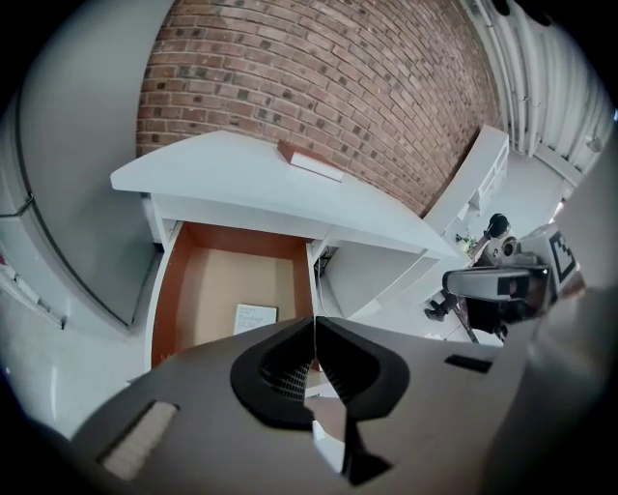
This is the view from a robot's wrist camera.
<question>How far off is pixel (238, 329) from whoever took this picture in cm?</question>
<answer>26.1</answer>
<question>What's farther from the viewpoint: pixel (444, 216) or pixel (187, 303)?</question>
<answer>pixel (444, 216)</answer>
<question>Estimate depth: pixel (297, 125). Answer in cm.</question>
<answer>55.5</answer>
